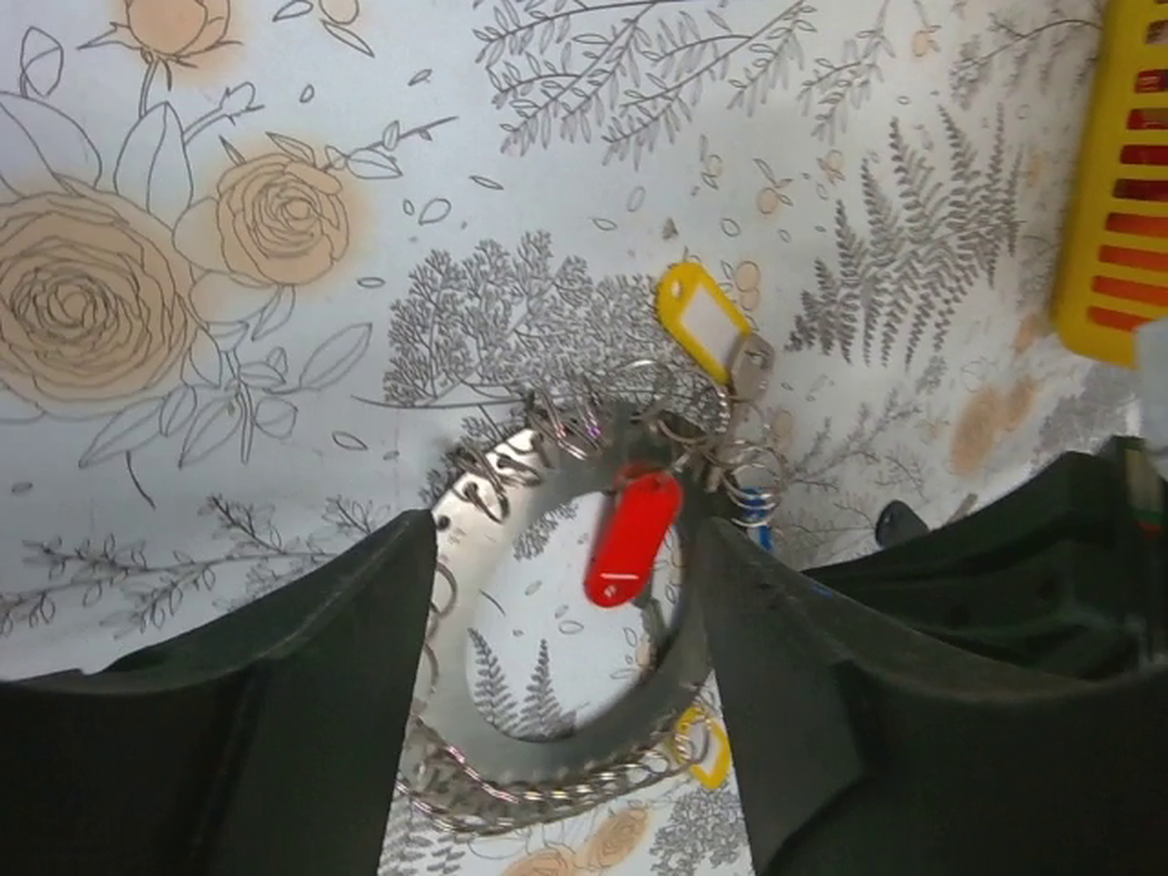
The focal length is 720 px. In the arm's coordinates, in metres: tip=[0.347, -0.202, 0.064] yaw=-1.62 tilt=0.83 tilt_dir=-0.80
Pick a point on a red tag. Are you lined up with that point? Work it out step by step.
Red tag: at (650, 500)
Where the gripper would land if lowered vertically: (453, 467)
Error right in the image ≈ 0.062 m
Error up in the image ≈ -0.021 m
Image right, in the arm's axes = (cos(yaw), sin(yaw)) = (cos(-1.62), sin(-1.62)) = (-0.049, -0.999)
Image up, in the arm's axes = (-sin(yaw), cos(yaw)) = (0.999, -0.049)
Move = error right * image right + error up * image up = 0.062 * (-0.049, -0.999) + (-0.021) * (0.999, -0.049) = (-0.024, -0.061) m
Target = tip + move = (0.347, -0.202) + (-0.024, -0.061) = (0.323, -0.263) m
Distance to move = sqrt((-0.024)^2 + (-0.061)^2) = 0.066 m
Lined up (within 0.02 m)? 0.066 >= 0.02, so no
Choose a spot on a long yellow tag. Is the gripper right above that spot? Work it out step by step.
Long yellow tag: at (696, 311)
Where the gripper would land if lowered vertically: (453, 467)
Error right in the image ≈ 0.082 m
Error up in the image ≈ 0.035 m
Image right, in the arm's axes = (cos(yaw), sin(yaw)) = (cos(-1.62), sin(-1.62)) = (-0.049, -0.999)
Image up, in the arm's axes = (-sin(yaw), cos(yaw)) = (0.999, -0.049)
Move = error right * image right + error up * image up = 0.082 * (-0.049, -0.999) + 0.035 * (0.999, -0.049) = (0.031, -0.084) m
Target = tip + move = (0.347, -0.202) + (0.031, -0.084) = (0.378, -0.286) m
Distance to move = sqrt(0.031^2 + (-0.084)^2) = 0.090 m
Lined up (within 0.02 m)? 0.090 >= 0.02, so no
